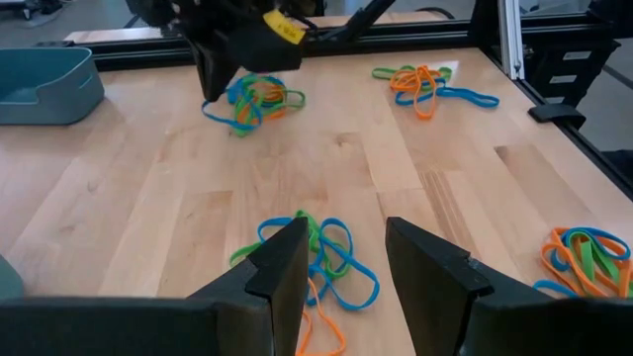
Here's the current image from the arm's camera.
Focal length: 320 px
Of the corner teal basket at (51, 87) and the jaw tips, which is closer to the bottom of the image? the jaw tips
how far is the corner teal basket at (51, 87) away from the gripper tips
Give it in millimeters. 429 mm
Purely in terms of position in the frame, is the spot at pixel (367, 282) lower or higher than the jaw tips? lower
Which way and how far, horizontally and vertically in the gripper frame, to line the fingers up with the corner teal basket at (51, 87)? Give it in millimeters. 320 mm left, 32 mm up
